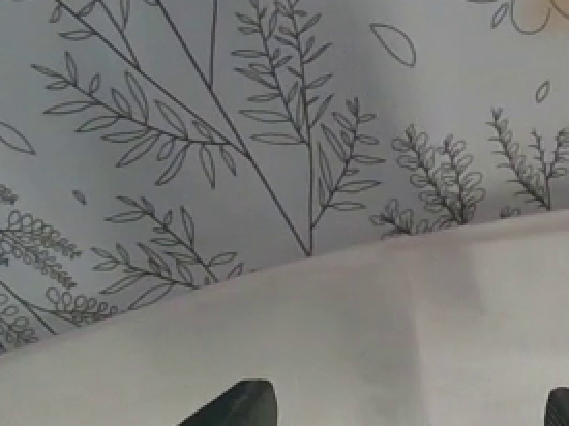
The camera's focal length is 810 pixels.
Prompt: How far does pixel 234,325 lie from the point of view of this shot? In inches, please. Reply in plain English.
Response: The scene depth at pixel 234,325 is 7.1 inches.

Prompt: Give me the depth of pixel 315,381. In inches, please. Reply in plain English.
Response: The distance from the camera to pixel 315,381 is 7.3 inches.

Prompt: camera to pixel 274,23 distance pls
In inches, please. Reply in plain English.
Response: Seen from the camera, pixel 274,23 lies at a depth of 6.4 inches.

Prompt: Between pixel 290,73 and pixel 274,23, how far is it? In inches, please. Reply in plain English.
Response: The 3D distance between pixel 274,23 and pixel 290,73 comes to 0.4 inches.

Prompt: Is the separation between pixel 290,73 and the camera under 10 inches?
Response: yep

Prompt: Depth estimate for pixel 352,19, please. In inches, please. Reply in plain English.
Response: From where the picture was taken, pixel 352,19 is about 6.5 inches away.

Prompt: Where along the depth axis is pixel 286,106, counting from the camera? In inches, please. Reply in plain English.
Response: Measured from the camera, pixel 286,106 is 6.6 inches away.

